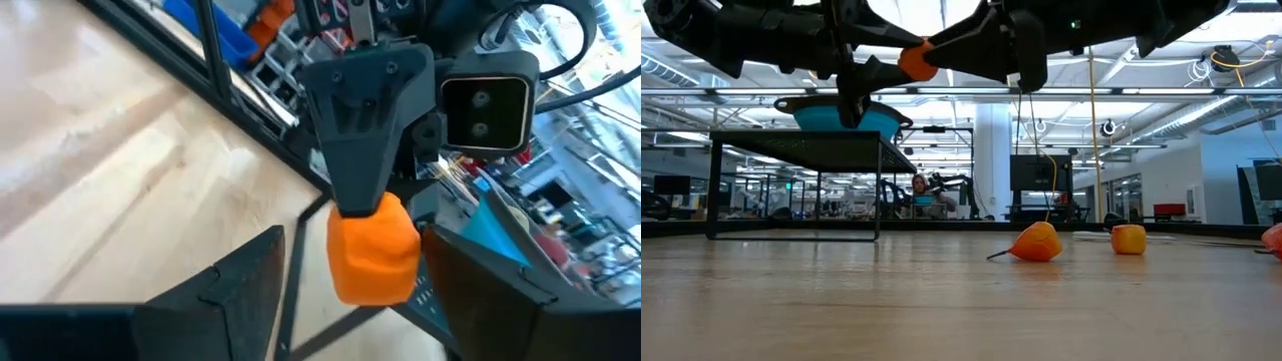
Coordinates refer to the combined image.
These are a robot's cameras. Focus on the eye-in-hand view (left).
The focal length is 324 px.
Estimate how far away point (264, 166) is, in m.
0.479
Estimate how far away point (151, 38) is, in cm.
45.1
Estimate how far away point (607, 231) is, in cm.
441.2
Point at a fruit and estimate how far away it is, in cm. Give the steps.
Pixel: (372, 250)
Opposite edges: (327, 248), (419, 248)
Size in pixels = 419 - 327 = 92 px
Actual size ≈ 3.2 cm
Depth = focal length · actual size / size in pixels = 324 · 3.2 / 92 = 11.3 cm
